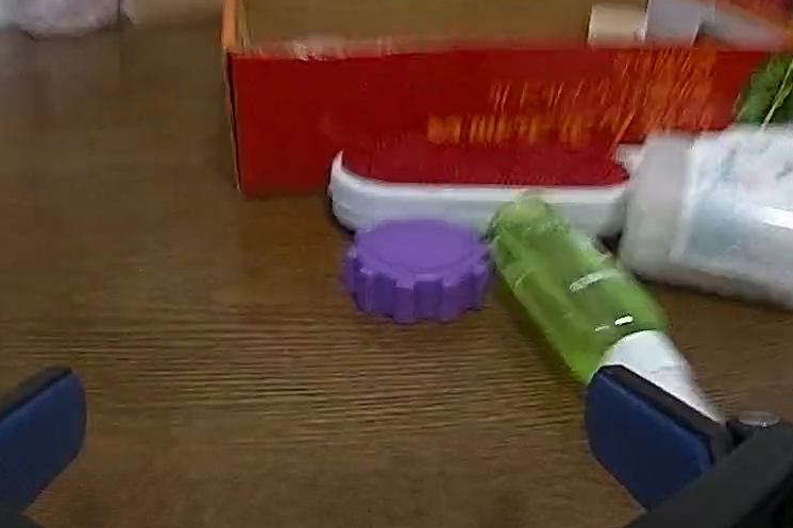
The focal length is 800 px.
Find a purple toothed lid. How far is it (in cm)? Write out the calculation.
Pixel: (408, 272)
Edge pixels: (342, 271), (490, 271)
Size in pixels = 490 - 342 = 148 px
Actual size: about 5.3 cm
Depth = focal length * actual size / size in pixels = 800 * 5.3 / 148 = 28.6 cm
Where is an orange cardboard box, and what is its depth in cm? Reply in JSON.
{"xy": [456, 55], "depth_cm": 35.0}
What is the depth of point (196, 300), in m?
0.291
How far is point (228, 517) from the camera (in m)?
0.193
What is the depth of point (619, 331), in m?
0.224
